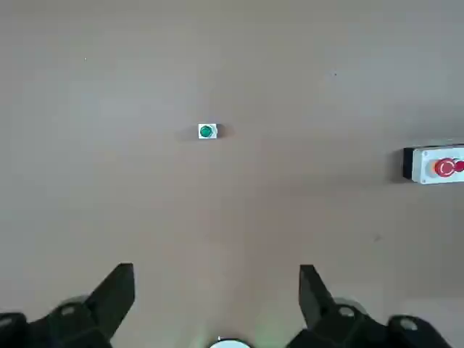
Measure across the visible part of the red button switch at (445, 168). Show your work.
Physical span ≈ 3.8 cm
Opposite edges: (445, 158), (445, 177)
Span in pixels = 177 - 158 = 19 px
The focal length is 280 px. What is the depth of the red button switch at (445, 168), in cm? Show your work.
Distance from the camera = focal length · physical span / span in pixels = 280 · 3.8 / 19 = 56.0 cm
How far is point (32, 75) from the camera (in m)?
0.598
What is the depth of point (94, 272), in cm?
69.0
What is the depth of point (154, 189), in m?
0.647
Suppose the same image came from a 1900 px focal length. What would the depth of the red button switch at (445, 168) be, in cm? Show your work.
Distance from the camera = focal length · physical span / span in pixels = 1900 · 3.8 / 19 = 380.0 cm
